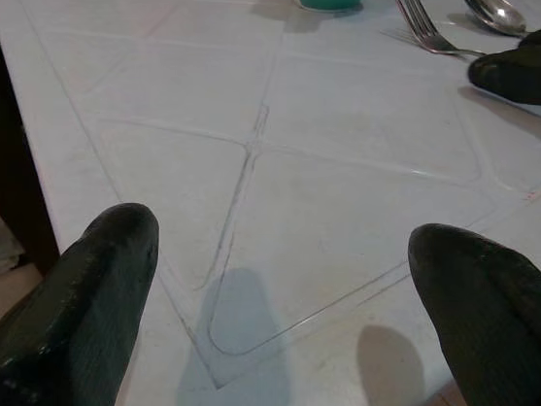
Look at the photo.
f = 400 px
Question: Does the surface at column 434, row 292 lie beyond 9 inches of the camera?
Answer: no

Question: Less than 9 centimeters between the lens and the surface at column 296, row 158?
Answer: no

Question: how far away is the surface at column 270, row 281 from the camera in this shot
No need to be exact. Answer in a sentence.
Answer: Seen from the camera, the surface at column 270, row 281 lies at a depth of 14 centimeters.

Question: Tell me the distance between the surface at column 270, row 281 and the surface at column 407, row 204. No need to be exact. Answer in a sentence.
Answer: The direct distance between the surface at column 270, row 281 and the surface at column 407, row 204 works out to 7 centimeters.

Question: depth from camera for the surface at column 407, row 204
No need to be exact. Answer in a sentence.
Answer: The distance between the lens and the surface at column 407, row 204 is 17 centimeters.

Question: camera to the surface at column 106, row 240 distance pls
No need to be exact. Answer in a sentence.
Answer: The estimated depth of the surface at column 106, row 240 from the camera is 8 centimeters.

